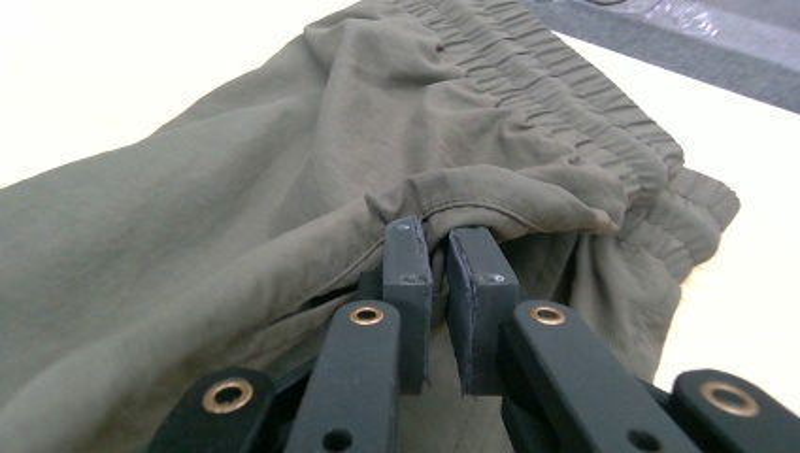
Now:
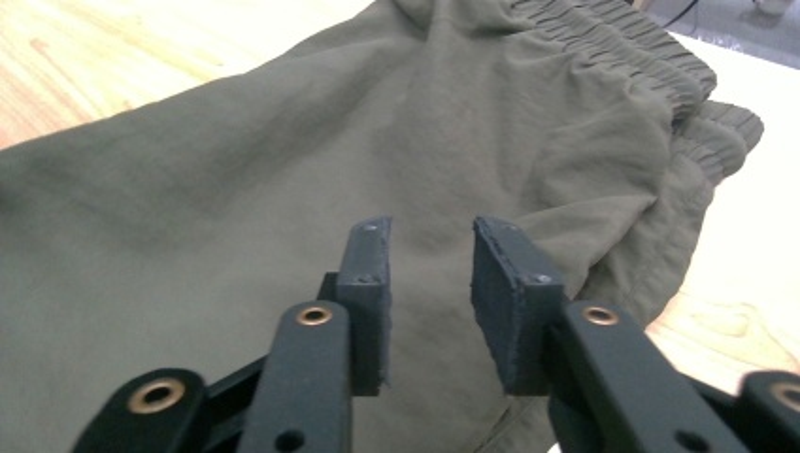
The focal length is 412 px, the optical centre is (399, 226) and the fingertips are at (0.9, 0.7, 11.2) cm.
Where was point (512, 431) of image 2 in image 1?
out of view
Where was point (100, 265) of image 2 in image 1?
out of view
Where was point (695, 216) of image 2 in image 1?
[659, 328]
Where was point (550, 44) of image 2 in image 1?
[481, 97]
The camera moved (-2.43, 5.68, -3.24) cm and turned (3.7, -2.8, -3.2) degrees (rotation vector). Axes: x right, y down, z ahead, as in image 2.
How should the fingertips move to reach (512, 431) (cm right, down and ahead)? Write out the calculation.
Same point in image 1: out of view, so can't triangulate
Depth ≈ 12.8 cm
Right of the camera = (x − centre x) × depth ÷ focal length = (512 − 399) × 12.8 ÷ 412 = 3.5 cm
Down from the camera = (y − centre y) × depth ÷ focal length = (431 − 226) × 12.8 ÷ 412 = 6.4 cm
From the fingertips = (right, down, depth) − fingertips = (3.5, 6.4, 12.8) − (0.9, 0.7, 11.2) = (2.6, 5.7, 1.6) cm
Is that point where the fingertips would close? no
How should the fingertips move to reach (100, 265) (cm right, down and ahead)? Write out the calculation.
Same point in image 1: out of view, so can't triangulate
Depth ≈ 17.8 cm
Right of the camera = (x − centre x) × depth ÷ focal length = (100 − 399) × 17.8 ÷ 412 = -12.9 cm
Down from the camera = (y − centre y) × depth ÷ focal length = (265 − 226) × 17.8 ÷ 412 = 1.7 cm
From the fingertips = (right, down, depth) − fingertips = (-12.9, 1.7, 17.8) − (0.9, 0.7, 11.2) = (-13.8, 1.0, 6.6) cm
Is that point where the fingertips would close? no
